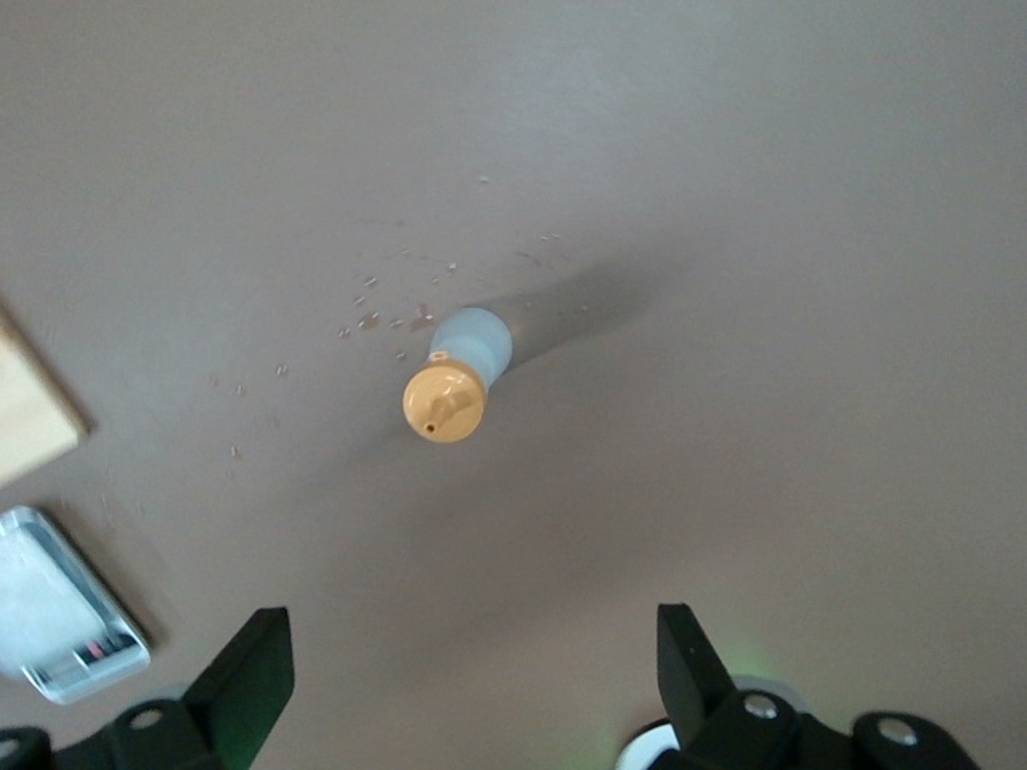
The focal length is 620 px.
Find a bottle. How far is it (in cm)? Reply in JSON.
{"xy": [472, 344], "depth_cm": 46.5}
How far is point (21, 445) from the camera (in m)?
0.596
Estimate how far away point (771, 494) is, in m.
0.586
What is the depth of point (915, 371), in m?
0.541
